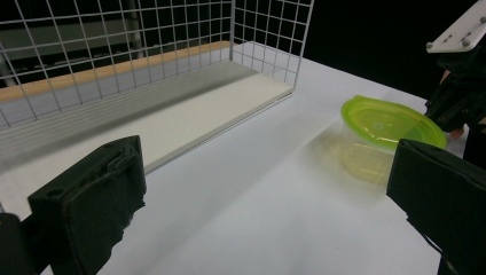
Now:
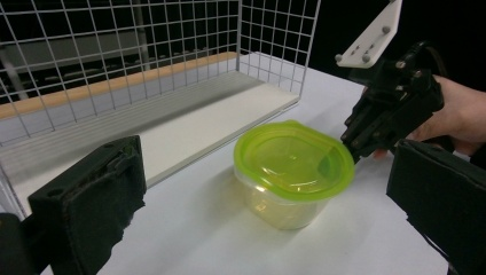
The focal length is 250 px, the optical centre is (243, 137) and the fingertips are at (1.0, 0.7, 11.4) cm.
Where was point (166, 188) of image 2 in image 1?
[163, 176]
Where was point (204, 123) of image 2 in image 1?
[196, 113]
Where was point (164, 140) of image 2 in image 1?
[155, 130]
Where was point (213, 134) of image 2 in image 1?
[206, 124]
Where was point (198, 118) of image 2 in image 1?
[190, 108]
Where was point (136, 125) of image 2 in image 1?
[125, 114]
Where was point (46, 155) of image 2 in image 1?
[28, 145]
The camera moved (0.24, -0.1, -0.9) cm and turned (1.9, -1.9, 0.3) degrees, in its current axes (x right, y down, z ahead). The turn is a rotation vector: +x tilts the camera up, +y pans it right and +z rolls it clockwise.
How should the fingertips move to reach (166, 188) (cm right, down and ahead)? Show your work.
Match in image 1: (163, 176)
Lens distortion: small
Corrected for the turn = (163, 176) rotated by (-1.9, 1.9, -0.3) degrees = (172, 185)
Shift in x = 172 − 166 = 6 px, too small to triangulate
Estimated depth ≈ 25.9 cm
Right of the camera = (x − centre x) × depth / focal length = (166 − 243) × 25.9 / 250 = -8.0 cm
Down from the camera = (y − centre y) × depth / focal length = (188 − 137) × 25.9 / 250 = 5.3 cm
From the fingertips = (right, down, depth) − fingertips = (-8.0, 5.3, 25.9) − (1.0, 0.7, 11.4) = (-9.0, 4.6, 14.5) cm
Between the fingers? no
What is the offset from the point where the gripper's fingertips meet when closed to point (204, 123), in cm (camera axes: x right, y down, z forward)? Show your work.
Match in image 1: (196, 113)
Lens distortion: small
Corrected for the turn = (196, 113) rotated by (-1.9, 1.9, -0.3) degrees = (205, 122)
Shift in x = 205 − 204 = 1 px, too small to triangulate
Estimated depth ≈ 34.3 cm
Right of the camera = (x − centre x) × depth / focal length = (204 − 243) × 34.3 / 250 = -5.4 cm
Down from the camera = (y − centre y) × depth / focal length = (123 − 137) × 34.3 / 250 = -1.9 cm
From the fingertips = (right, down, depth) − fingertips = (-5.4, -1.9, 34.3) − (1.0, 0.7, 11.4) = (-6.4, -2.6, 22.9) cm
Between the fingers? no
